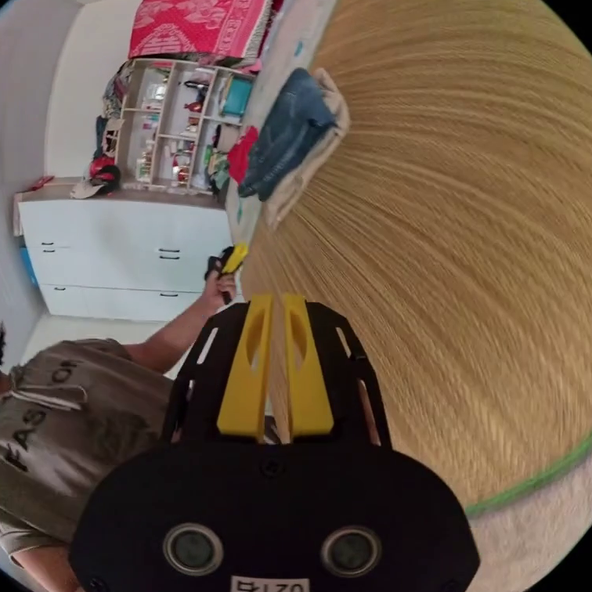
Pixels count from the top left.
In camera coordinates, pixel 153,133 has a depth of 1573 mm.
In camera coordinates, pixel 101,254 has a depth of 1629 mm.
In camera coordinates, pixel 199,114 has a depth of 1544 mm.
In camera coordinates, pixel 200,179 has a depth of 1997 mm.
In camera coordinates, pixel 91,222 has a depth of 1400 mm.
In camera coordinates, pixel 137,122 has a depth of 1427 mm.
